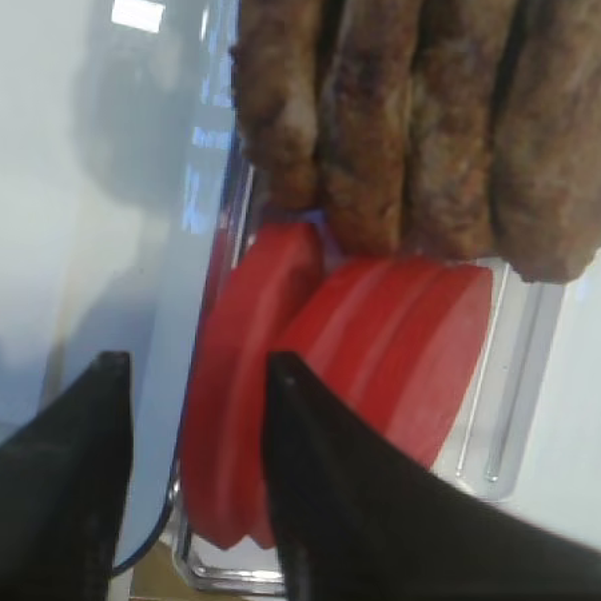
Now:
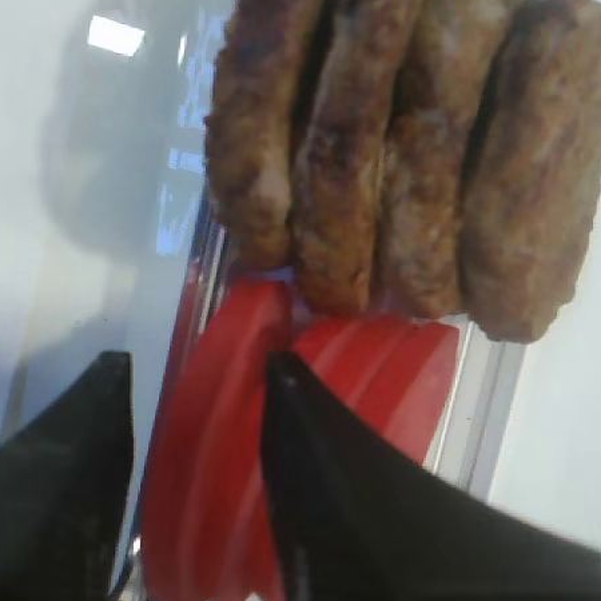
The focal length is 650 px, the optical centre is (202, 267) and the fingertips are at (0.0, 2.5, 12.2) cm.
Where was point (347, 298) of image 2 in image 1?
[377, 233]
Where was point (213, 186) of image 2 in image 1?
[241, 118]
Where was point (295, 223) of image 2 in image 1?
[323, 157]
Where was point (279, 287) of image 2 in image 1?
[310, 230]
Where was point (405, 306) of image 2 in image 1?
[436, 248]
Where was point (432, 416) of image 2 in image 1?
[467, 361]
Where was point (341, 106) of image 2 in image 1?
[365, 32]
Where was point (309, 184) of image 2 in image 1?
[335, 115]
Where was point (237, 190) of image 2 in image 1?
[264, 121]
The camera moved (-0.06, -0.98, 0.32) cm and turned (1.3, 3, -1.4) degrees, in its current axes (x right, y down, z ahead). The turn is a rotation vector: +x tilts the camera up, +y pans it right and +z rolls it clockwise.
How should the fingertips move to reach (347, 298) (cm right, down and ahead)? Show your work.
Match in image 1: (377, 233)
Lens distortion: small
With the camera's turn undone = (377, 233) rotated by (-1.3, -3, 1.4) degrees = (341, 252)
Parallax in y = 252 - 298 = -46 px
Pixels from centre = 252 - 267 = -15 px
Depth = (focal length × move down - pixels from centre × move ahead) / parallax = (650 × (-0.98) - (-15) × 0.32) / (-46) = (-637 - (-4.8)) / (-46) = -632.2 / (-46) = 13.7 cm
Right of the camera = (x - centre x) × depth / focal length = (347 - 202) × 13.7 / 650 = 3.1 cm
Down from the camera = (y - centre y) × depth / focal length = (298 - 267) × 13.7 / 650 = 0.7 cm
From the fingertips = (right, down, depth) - fingertips = (3.1, 0.7, 13.7) - (0.0, 2.5, 12.2) = (3.1, -1.8, 1.5) cm
If I closed now, would that point be between the fingertips? no
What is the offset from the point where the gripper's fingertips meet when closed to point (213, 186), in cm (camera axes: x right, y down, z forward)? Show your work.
Match in image 1: (241, 118)
Lens distortion: small
With the camera's turn undone = (241, 118) rotated by (-1.3, -3, 1.4) degrees = (210, 134)
Parallax in y = 134 - 186 = -52 px
Pixels from centre = 134 - 267 = -133 px
Depth = (focal length × move down - pixels from centre × move ahead) / parallax = (650 × (-0.98) - (-133) × 0.32) / (-52) = (-637 - (-42.56)) / (-52) = -594.44 / (-52) = 11.4 cm
Right of the camera = (x - centre x) × depth / focal length = (213 - 202) × 11.4 / 650 = 0.2 cm
Down from the camera = (y - centre y) × depth / focal length = (186 - 267) × 11.4 / 650 = -1.4 cm
From the fingertips = (right, down, depth) - fingertips = (0.2, -1.4, 11.4) - (0.0, 2.5, 12.2) = (0.2, -3.9, -0.8) cm
If I closed now, would that point be between the fingertips? no
